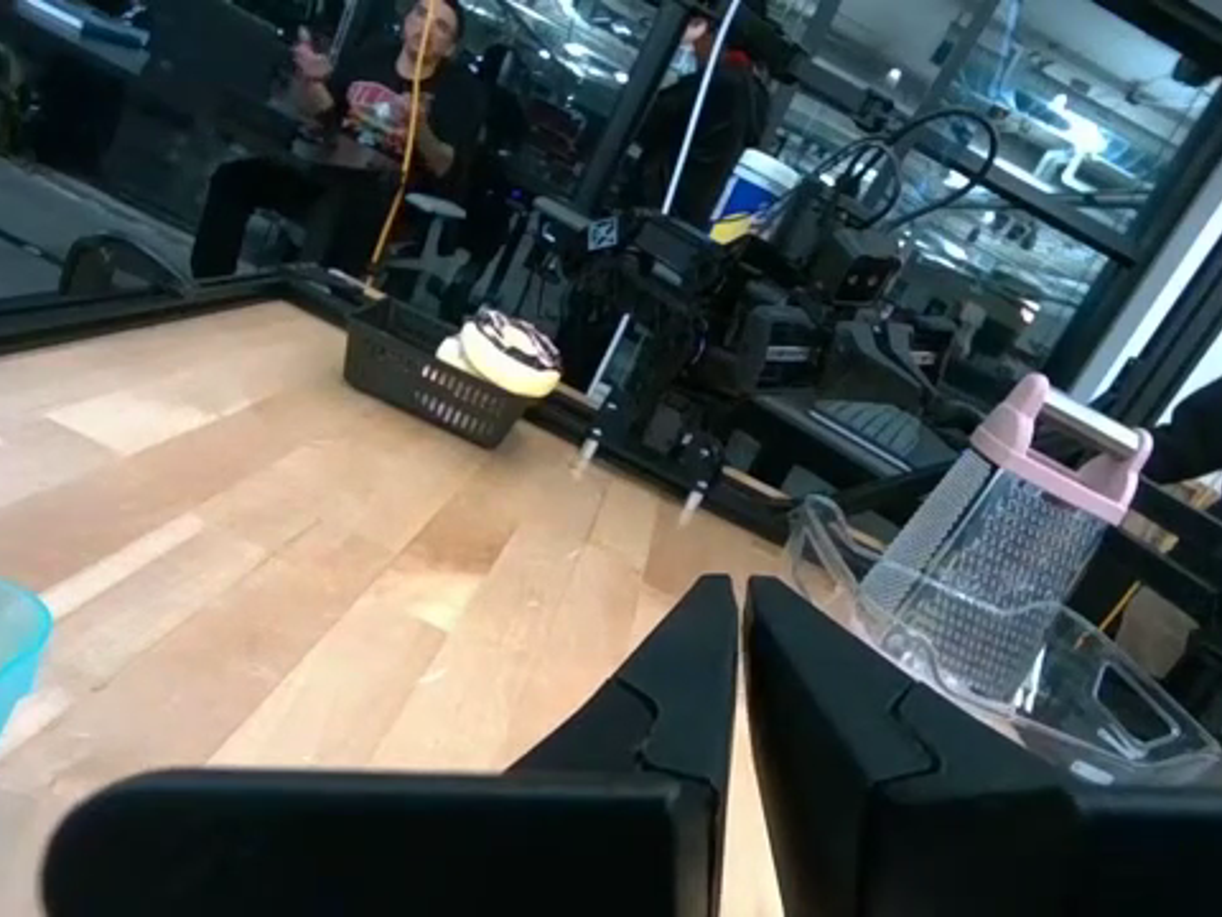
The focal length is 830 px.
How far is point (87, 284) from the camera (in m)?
0.577
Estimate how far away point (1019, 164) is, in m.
3.501
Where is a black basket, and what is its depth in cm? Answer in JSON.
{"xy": [390, 368], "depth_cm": 63.3}
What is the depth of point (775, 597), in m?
0.096
